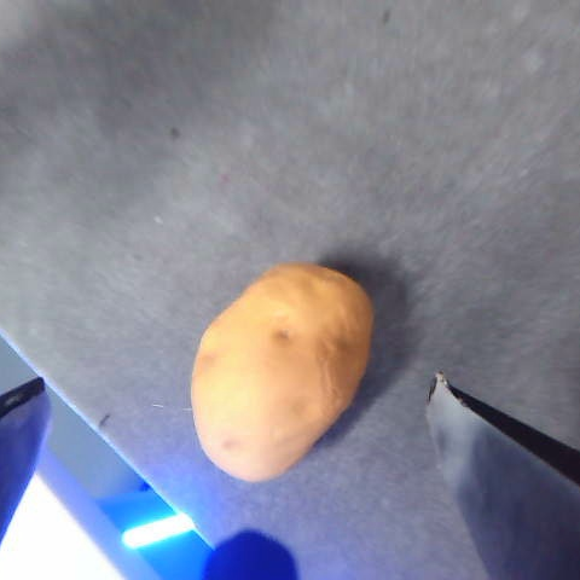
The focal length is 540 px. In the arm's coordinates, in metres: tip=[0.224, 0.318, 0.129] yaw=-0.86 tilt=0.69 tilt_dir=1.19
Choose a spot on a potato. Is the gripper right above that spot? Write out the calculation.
Potato: pixel (282, 369)
Going straight down, the gripper lands at: (305, 400)
Offset right in the image: about -0.007 m
Offset up in the image: about 0.010 m
Image right, in the arm's axes = (cos(yaw), sin(yaw)) = (cos(-0.86), sin(-0.86)) = (0.652, -0.758)
Image up, in the arm's axes = (-sin(yaw), cos(yaw)) = (0.758, 0.652)
Move = offset right * image right + offset up * image up = -0.007 * (0.652, -0.758) + 0.010 * (0.758, 0.652) = (0.003, 0.012) m
Goal = tip + move = (0.224, 0.318) + (0.003, 0.012) = (0.227, 0.330) m
Length of the move = sqrt(0.003^2 + 0.012^2) = 0.012 m
Lined up (within 0.02 m)? 0.012 < 0.02, so yes
